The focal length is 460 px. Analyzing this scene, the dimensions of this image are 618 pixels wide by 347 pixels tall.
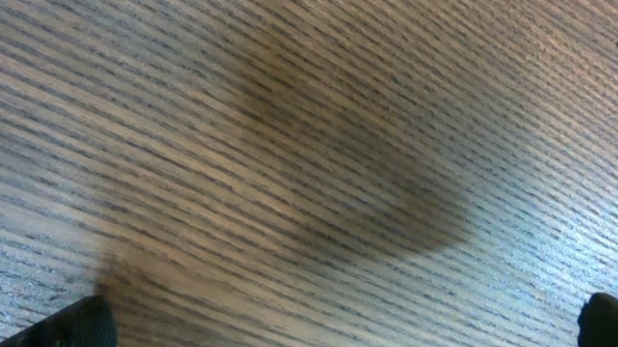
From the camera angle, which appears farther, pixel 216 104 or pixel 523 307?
pixel 523 307

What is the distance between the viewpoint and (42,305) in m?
0.103

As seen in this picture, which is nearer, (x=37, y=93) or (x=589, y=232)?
(x=37, y=93)

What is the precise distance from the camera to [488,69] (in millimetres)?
103

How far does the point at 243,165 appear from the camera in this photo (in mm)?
101

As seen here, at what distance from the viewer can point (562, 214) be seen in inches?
4.56

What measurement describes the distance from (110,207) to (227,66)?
0.039m

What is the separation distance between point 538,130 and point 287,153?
0.205 feet

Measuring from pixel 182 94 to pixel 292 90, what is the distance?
0.022 m

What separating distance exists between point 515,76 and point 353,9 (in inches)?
1.66

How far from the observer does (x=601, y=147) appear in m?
0.112

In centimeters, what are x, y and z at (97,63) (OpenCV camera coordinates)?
(-4.1, -2.2, 9.2)

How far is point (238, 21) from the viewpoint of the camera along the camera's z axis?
93 millimetres

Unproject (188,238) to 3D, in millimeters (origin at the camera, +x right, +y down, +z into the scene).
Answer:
(-26, 14, 104)

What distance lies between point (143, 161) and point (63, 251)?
0.026m

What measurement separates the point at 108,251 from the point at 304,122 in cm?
5.1

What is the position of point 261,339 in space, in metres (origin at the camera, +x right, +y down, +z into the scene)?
(-0.011, 0.040, 0.113)

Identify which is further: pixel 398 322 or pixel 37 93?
pixel 398 322

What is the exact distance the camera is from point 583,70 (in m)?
0.106

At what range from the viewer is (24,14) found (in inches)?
3.46

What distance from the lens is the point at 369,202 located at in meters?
0.107
